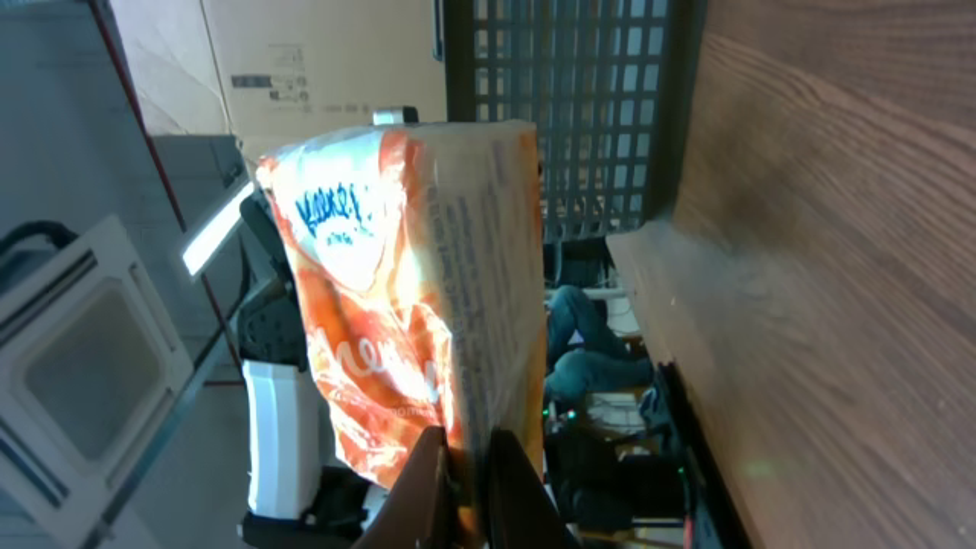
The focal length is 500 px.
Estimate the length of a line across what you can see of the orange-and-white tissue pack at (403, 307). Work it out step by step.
Physical size ≈ 5.2 cm
Endpoints: (302, 312), (542, 301)
Apparent size = √((542 − 302)² + (312 − 301)²) = 240 px
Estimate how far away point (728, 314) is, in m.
0.46
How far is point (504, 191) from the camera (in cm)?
8.7
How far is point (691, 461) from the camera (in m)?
0.51
